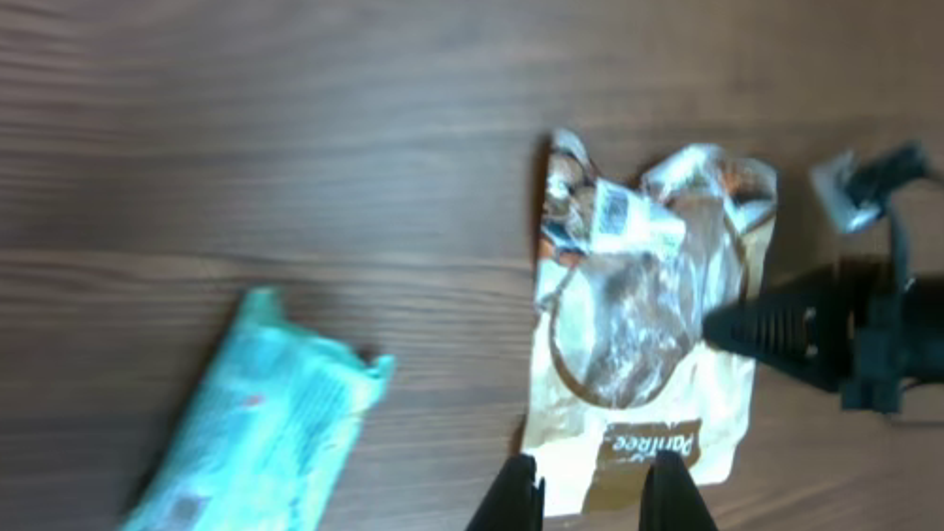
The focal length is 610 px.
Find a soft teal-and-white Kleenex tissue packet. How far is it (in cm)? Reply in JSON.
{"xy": [240, 490], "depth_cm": 27.1}
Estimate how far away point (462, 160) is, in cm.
32.0
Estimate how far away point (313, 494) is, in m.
0.28
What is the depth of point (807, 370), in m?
0.34
